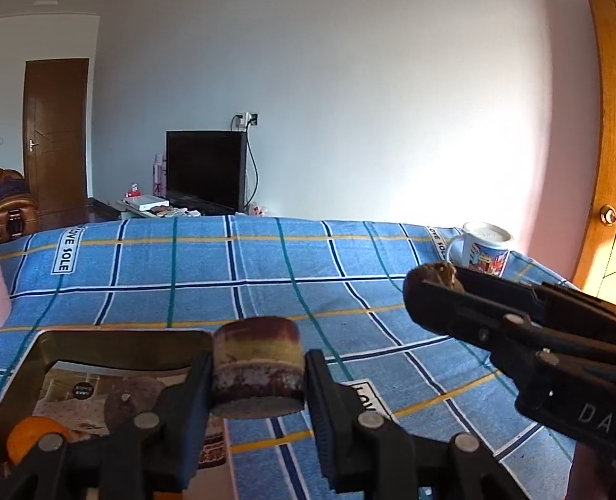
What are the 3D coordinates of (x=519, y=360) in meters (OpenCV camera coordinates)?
(0.070, 0.033, 0.085)

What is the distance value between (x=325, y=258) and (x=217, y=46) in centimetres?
194.1

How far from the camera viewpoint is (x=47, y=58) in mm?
2506

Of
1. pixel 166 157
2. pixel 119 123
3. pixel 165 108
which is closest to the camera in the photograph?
pixel 166 157

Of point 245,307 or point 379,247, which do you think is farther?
point 379,247

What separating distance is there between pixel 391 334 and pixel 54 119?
445.2cm

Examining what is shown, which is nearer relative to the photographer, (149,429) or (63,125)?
(149,429)

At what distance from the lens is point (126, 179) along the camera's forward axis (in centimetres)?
286.2

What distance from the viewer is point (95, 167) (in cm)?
343.3

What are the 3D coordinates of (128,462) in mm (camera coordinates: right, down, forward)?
(-38, 46, 52)

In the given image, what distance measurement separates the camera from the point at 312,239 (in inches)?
19.57

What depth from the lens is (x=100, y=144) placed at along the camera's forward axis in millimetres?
3216

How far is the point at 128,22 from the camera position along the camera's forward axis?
2.38 m

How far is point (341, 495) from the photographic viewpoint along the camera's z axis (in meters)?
0.16

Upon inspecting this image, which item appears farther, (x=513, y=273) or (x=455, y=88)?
(x=455, y=88)

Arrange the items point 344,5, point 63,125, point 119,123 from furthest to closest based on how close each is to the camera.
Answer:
point 63,125
point 119,123
point 344,5

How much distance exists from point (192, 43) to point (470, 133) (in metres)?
1.92

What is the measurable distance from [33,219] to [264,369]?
10.758 feet

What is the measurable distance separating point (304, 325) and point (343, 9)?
60.23 inches

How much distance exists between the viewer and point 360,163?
141.6 cm

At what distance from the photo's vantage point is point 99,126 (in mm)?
3146

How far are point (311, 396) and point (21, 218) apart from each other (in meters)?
3.28

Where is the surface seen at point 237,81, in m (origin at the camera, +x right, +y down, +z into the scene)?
(-0.385, -1.016, 1.730)
